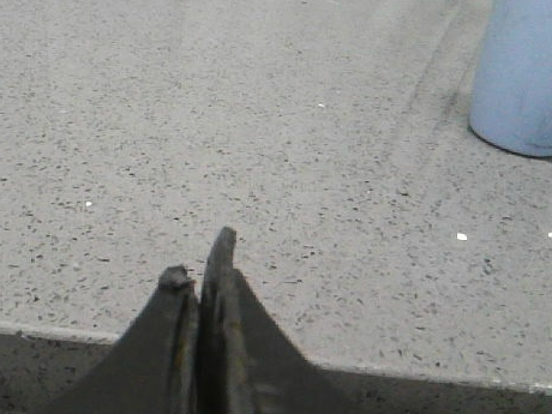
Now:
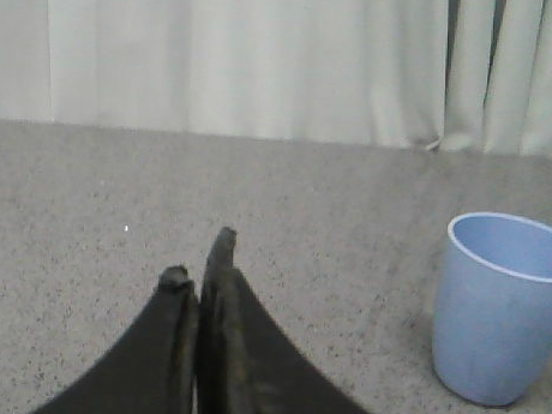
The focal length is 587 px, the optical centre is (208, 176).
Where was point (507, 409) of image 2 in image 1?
[549, 161]
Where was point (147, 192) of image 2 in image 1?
out of view
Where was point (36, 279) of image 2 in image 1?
[26, 27]
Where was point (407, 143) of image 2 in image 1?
out of view
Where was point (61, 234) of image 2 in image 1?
[54, 1]
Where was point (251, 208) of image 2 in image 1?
[265, 6]
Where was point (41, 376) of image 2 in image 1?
[31, 93]
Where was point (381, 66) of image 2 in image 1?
out of view
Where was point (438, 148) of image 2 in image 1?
out of view
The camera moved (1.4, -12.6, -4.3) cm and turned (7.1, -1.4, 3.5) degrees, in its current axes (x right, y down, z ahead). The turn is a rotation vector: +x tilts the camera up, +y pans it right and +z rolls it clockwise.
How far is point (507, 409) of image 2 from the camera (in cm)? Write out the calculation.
Same point in image 1: (549, 161)
Lens distortion: small
Without the rotation = (549, 161) rotated by (-7.1, 1.4, -3.5) degrees = (570, 213)
Shift in y = 213 - 409 = -196 px
Pixels from centre = 213 - 176 = 37 px
Depth = (focal length · move down - pixels from centre · move ahead) / shift = (587 · (-12.6) - 37 · (-4.3)) / (-196) = (-7396.2 - (-159.1)) / (-196) = -7237.1 / (-196) = 36.9 cm
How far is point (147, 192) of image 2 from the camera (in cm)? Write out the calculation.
Same point in image 1: out of view, so can't triangulate
Estimated depth ≈ 62.7 cm
